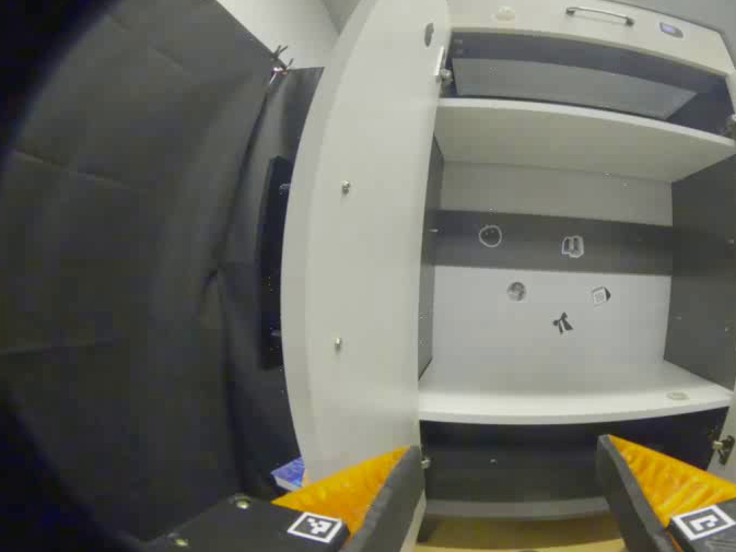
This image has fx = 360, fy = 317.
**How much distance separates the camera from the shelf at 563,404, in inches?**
Roughly 14.0 inches.

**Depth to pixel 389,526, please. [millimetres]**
Its depth is about 96 millimetres.

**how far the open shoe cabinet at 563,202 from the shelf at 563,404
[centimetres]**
roughly 40.3 centimetres

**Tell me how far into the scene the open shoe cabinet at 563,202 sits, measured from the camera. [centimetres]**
It's roughly 53.8 centimetres from the lens.

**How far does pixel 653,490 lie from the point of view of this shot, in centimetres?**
Roughly 6.5 centimetres from the viewpoint.

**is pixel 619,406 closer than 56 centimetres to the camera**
Yes

